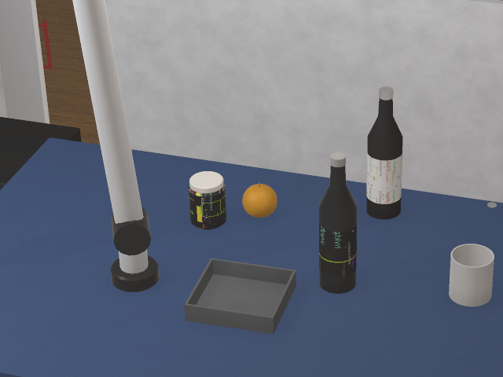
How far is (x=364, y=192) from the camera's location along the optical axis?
10.617 ft

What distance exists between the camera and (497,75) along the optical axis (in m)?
3.402

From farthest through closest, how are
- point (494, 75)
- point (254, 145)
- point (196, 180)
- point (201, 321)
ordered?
point (254, 145), point (494, 75), point (196, 180), point (201, 321)

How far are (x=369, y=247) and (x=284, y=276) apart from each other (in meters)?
0.231

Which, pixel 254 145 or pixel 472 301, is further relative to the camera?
pixel 254 145

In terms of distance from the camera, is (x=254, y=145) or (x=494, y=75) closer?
(x=494, y=75)

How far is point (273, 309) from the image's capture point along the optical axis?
285.1cm

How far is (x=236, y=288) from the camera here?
291.8 centimetres

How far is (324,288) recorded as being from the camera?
2.907 m

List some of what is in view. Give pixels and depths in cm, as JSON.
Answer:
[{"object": "tray", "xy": [240, 295], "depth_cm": 289.6}, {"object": "mug", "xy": [471, 275], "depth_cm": 280.7}]

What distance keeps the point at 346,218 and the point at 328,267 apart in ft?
0.399

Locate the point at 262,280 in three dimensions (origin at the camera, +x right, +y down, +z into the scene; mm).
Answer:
(24, 189, 2937)

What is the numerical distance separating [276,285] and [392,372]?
14.21 inches

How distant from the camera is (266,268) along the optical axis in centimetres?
291.9

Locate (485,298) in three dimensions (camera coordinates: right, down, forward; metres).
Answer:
(0.467, 0.219, 2.844)

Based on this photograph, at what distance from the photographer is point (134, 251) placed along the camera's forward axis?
9.442 ft

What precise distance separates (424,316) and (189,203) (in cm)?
60.2

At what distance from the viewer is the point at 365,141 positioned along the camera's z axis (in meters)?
3.615
